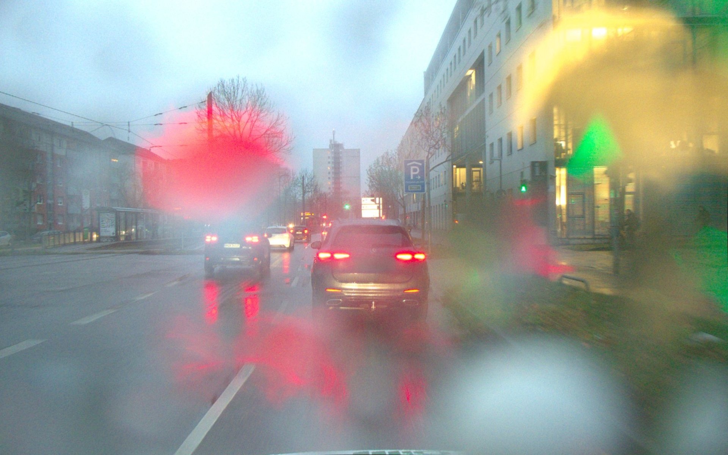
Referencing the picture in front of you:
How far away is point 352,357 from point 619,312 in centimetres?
375

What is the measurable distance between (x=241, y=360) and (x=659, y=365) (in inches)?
171

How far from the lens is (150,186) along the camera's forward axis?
191 ft

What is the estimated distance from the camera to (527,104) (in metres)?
35.3

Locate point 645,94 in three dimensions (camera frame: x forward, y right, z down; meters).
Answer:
(6.63, 2.99, -1.33)

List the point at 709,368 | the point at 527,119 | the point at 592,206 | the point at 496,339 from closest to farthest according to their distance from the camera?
the point at 709,368 → the point at 496,339 → the point at 592,206 → the point at 527,119

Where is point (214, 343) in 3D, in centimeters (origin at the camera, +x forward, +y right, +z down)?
(787, -200, 147)

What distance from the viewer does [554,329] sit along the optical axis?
25.2ft

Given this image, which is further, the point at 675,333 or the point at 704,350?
the point at 675,333

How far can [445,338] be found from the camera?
8.61 m

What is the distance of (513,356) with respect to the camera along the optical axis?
7273mm

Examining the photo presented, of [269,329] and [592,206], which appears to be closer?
[269,329]

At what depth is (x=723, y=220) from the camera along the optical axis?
1263 inches

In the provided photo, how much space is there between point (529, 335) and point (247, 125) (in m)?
40.3

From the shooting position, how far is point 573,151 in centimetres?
3228

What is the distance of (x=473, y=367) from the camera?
856cm

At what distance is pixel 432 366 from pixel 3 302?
853cm

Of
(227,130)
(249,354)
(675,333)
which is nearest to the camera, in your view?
(675,333)

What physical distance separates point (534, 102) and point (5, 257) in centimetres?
2869

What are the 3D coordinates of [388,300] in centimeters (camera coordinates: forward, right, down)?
(875, 26, 105)

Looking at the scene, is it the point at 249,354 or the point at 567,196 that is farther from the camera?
the point at 567,196

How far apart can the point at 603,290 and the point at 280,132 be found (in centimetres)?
3586

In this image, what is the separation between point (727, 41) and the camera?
163 inches
